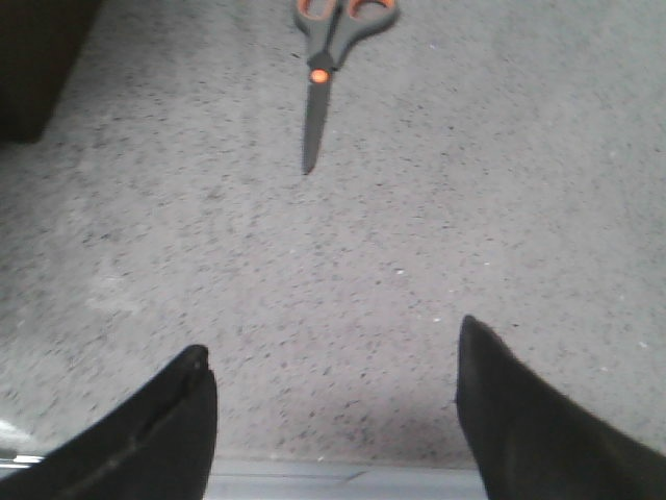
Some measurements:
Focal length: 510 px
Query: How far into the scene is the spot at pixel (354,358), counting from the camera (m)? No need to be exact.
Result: approx. 0.27 meters
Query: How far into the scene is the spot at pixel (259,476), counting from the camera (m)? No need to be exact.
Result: approx. 0.24 meters
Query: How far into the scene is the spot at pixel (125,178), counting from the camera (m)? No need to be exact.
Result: approx. 0.31 meters
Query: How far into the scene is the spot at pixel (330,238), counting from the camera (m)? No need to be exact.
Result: approx. 0.31 meters
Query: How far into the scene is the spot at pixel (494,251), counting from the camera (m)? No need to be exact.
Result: approx. 0.31 meters
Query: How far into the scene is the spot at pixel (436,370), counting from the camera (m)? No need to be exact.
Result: approx. 0.27 meters
